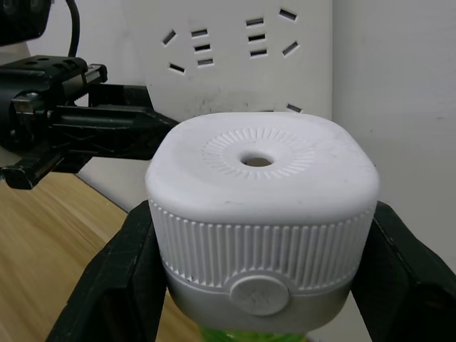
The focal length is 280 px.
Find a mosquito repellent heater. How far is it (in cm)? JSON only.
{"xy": [261, 214], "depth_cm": 5.7}
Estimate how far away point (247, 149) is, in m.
0.079
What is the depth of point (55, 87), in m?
0.130
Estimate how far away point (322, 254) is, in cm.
6.1
